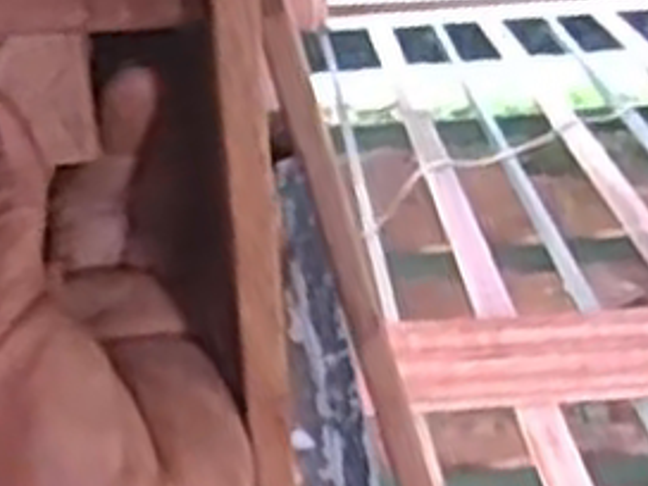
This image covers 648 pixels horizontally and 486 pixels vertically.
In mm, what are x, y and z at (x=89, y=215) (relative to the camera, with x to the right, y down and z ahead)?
(-62, -8, 431)

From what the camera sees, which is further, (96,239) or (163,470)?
(96,239)

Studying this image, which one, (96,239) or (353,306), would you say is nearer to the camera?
(96,239)

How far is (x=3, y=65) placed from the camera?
1.322 feet

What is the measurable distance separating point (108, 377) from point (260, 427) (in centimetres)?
4.6

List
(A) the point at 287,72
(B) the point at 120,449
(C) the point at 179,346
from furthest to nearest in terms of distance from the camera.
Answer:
(A) the point at 287,72 > (C) the point at 179,346 > (B) the point at 120,449

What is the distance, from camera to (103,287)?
43.0 cm

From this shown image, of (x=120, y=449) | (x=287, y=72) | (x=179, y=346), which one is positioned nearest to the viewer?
(x=120, y=449)

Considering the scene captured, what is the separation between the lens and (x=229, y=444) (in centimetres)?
40.7

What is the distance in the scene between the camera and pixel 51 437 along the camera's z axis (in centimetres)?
37.8

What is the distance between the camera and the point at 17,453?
1.236 ft

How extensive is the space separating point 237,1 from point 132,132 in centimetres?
5.5

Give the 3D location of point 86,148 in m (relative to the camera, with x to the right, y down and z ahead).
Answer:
(-0.060, -0.024, 0.411)

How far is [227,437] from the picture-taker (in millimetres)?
407

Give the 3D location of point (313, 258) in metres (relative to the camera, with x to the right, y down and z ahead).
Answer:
(-0.008, 0.012, 1.240)

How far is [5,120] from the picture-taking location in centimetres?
39.3

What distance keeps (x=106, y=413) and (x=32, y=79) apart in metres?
0.09

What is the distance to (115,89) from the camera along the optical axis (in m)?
0.41

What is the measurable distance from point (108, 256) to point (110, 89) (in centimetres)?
4.9

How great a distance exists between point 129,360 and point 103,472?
0.04 meters

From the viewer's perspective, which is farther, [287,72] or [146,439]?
[287,72]

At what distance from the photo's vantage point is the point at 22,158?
0.39 meters
